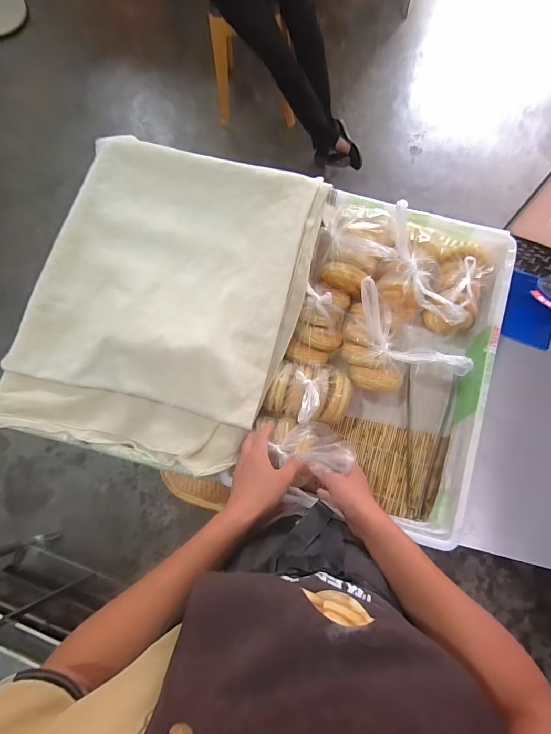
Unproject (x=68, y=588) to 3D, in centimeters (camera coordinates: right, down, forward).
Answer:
(-65.6, 71.6, 120.5)

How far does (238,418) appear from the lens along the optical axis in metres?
0.63

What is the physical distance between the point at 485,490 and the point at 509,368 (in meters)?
0.35

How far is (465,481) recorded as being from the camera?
58.0 cm

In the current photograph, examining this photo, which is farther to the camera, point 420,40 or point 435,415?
point 420,40

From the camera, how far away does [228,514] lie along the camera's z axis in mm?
504

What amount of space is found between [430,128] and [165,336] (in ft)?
6.32

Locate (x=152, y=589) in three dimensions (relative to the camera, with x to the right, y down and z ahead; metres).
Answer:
(-0.144, 0.266, 0.436)

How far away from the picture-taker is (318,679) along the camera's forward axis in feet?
0.86

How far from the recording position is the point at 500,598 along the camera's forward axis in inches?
53.36

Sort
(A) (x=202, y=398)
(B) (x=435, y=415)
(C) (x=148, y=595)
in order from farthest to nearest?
(B) (x=435, y=415) → (A) (x=202, y=398) → (C) (x=148, y=595)

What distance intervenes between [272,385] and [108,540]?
4.025ft

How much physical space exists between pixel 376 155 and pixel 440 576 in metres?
2.00

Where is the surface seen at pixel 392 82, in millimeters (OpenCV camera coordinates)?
(652, -1558, 2071)

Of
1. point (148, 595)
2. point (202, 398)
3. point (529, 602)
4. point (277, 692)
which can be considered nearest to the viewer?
point (277, 692)

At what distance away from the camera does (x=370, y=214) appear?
0.69 m

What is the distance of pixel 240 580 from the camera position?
302 millimetres

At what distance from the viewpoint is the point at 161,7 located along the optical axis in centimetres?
210.1

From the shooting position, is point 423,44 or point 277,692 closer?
point 277,692

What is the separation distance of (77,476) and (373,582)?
4.844 ft

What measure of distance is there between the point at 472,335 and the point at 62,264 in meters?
0.81

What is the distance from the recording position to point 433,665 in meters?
0.28

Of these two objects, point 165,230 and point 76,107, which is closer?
point 165,230
